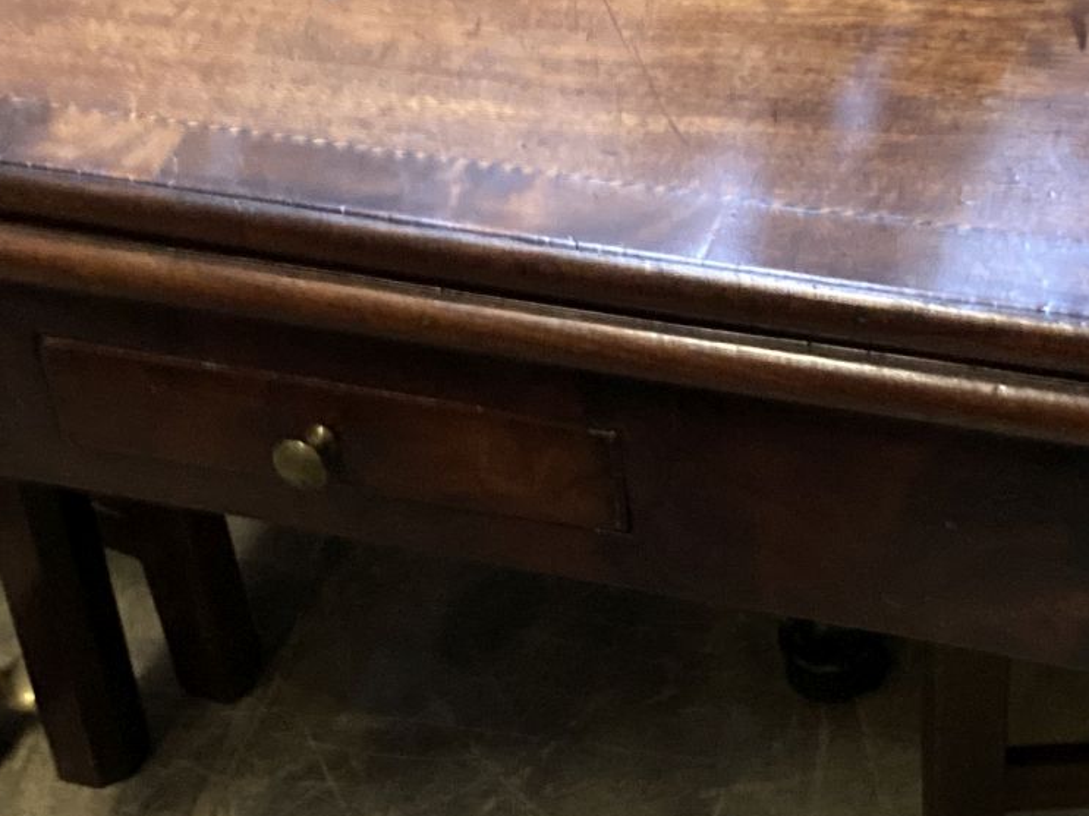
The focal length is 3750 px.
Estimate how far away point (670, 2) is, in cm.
116.4
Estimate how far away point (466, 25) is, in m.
1.163
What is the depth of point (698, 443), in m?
1.121
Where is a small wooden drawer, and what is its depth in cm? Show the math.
Position in the image: (334, 434)
Opposite edges: (47, 387), (622, 487)
Size in pixels = √((622 - 47)² + (487 - 387)²) = 584 px
True size ≈ 18.2 cm
Distance from the camera = focal length · true size / size in pixels = 3750 · 18.2 / 584 = 116.9 cm
